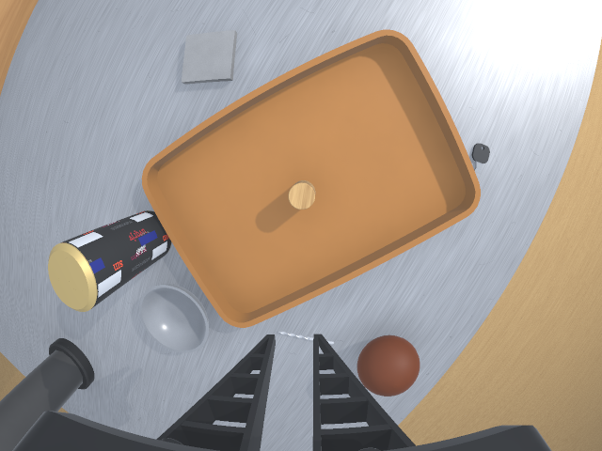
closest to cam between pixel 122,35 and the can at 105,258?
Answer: The can at 105,258
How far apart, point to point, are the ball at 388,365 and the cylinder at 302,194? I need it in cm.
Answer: 17.7 cm
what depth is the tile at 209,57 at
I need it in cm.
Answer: 24.6 cm
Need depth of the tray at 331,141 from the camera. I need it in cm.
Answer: 26.5 cm
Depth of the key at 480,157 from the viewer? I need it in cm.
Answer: 25.8 cm
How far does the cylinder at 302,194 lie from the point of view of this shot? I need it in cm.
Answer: 24.7 cm
